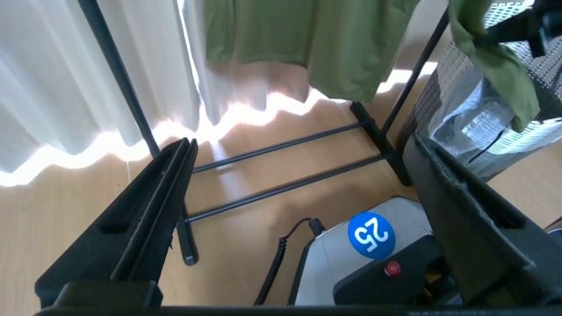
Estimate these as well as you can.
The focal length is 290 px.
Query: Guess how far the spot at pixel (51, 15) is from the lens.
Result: The distance between the lens and the spot at pixel (51, 15) is 61.9 centimetres.
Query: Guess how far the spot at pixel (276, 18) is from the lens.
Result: The distance between the lens and the spot at pixel (276, 18) is 59.1 centimetres.
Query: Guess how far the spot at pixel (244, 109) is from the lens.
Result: The distance between the lens and the spot at pixel (244, 109) is 100.8 centimetres.
